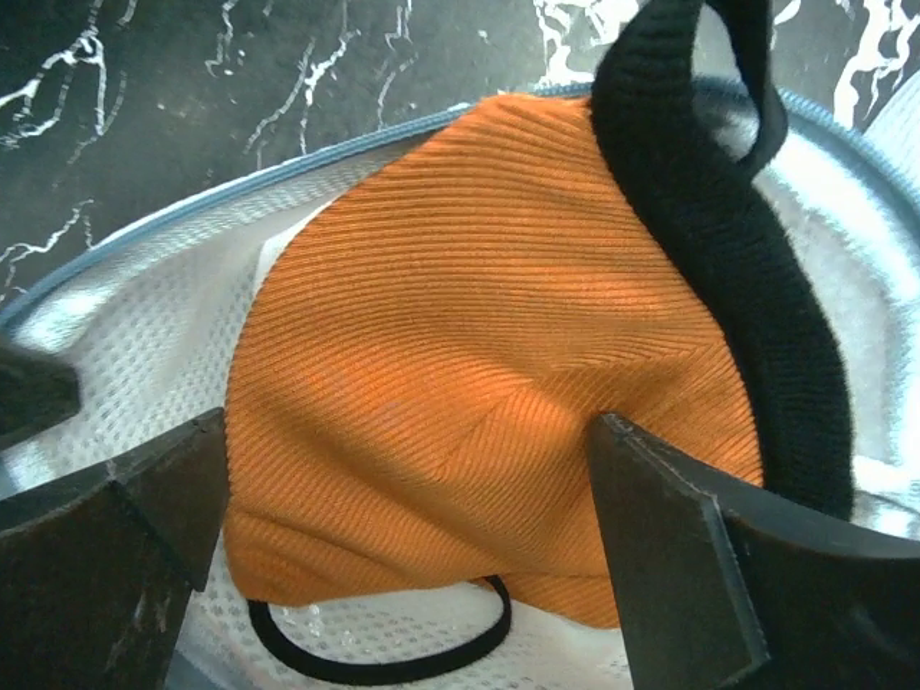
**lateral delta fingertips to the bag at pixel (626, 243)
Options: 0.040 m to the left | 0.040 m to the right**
0.040 m to the right

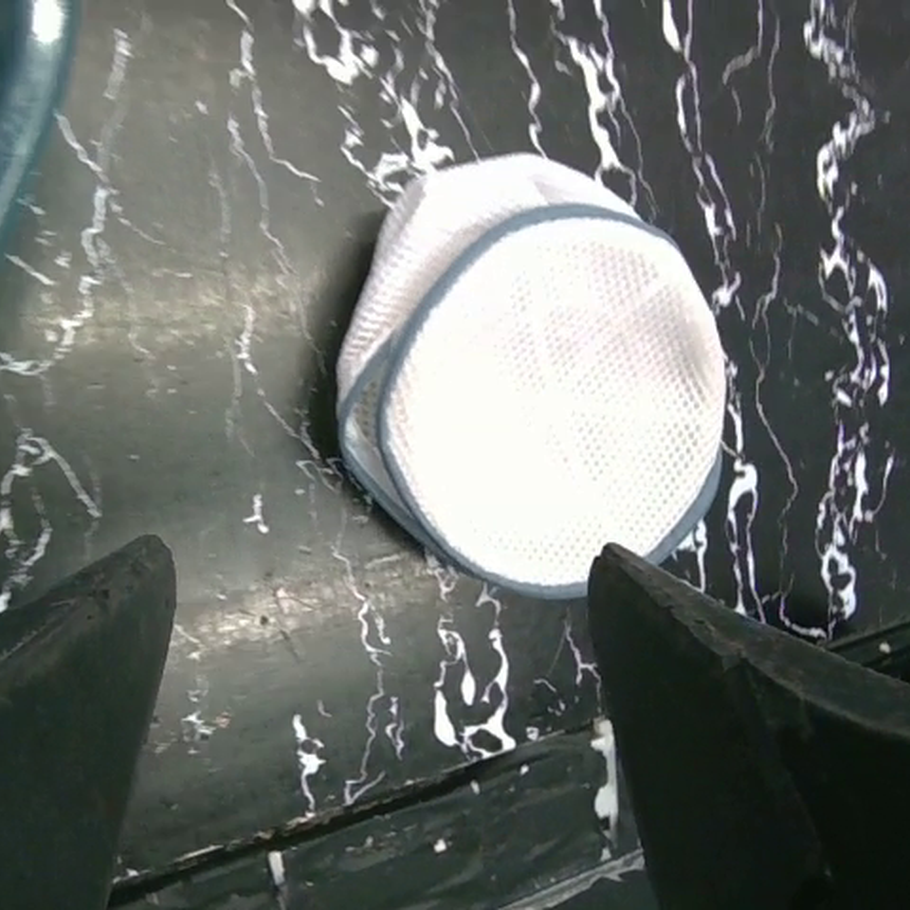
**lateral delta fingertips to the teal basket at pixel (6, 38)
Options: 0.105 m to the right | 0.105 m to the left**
0.105 m to the left

